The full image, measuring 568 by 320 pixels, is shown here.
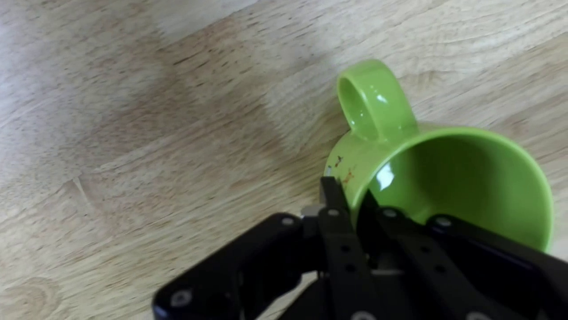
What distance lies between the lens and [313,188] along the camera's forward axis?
0.229 metres

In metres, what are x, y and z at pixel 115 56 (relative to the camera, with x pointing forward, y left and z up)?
(0.214, 0.112, 0.069)

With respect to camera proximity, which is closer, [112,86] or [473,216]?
[473,216]

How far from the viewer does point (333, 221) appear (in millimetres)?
123

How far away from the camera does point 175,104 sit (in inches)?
8.62

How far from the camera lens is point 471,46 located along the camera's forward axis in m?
0.215

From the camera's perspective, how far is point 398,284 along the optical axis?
0.092m

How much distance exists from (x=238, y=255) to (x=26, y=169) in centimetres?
20.7

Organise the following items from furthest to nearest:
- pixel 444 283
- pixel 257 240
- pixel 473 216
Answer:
pixel 473 216 → pixel 257 240 → pixel 444 283

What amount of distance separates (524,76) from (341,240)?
201 mm

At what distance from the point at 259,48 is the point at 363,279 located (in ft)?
0.561

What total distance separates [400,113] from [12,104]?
9.68 inches

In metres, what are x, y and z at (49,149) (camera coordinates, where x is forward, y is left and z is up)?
(0.223, 0.162, 0.009)

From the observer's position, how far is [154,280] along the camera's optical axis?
238 millimetres

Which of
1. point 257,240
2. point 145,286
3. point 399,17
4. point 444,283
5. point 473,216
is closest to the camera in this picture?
point 444,283

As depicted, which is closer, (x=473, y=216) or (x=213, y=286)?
(x=213, y=286)

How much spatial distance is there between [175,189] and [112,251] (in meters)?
0.066

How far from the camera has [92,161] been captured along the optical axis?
0.224m

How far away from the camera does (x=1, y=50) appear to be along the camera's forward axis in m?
0.213

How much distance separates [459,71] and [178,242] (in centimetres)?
22.6

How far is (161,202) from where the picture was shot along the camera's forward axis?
22.9 centimetres

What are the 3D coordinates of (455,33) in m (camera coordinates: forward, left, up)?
(0.214, -0.111, 0.084)

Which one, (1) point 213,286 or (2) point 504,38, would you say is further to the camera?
(2) point 504,38
